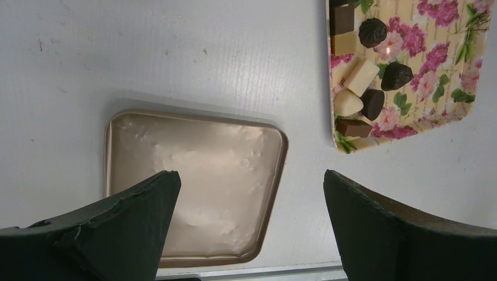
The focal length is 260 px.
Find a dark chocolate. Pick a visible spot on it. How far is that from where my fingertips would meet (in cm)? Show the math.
Where the fingertips would meet: at (249, 174), depth ~ 14.9 cm
Dark chocolate: at (373, 31), depth ~ 25.7 cm
Ahead = object depth - fingertip depth = 25.7 - 14.9 = 10.8 cm
Right of the fingertips ~ 12.6 cm
Down from the fingertips ~ -13.2 cm
Total distance = sqrt(ahead**2 + right**2 + down**2) = sqrt(10.8**2 + 12.6**2 + (-13.2)**2) = 21.2 cm
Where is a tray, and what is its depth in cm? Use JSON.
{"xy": [437, 27], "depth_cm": 29.3}
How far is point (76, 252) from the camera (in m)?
0.065
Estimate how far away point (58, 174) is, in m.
0.241
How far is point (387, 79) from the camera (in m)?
0.293
